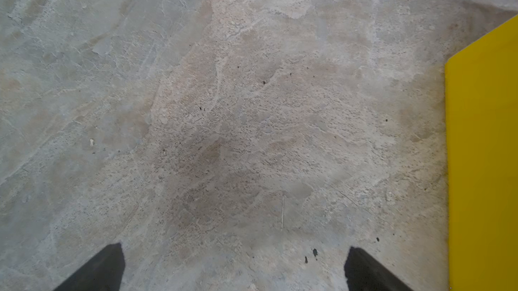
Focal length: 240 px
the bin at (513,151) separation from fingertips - 17.7 cm
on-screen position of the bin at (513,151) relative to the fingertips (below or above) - above
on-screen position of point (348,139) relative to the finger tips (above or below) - above
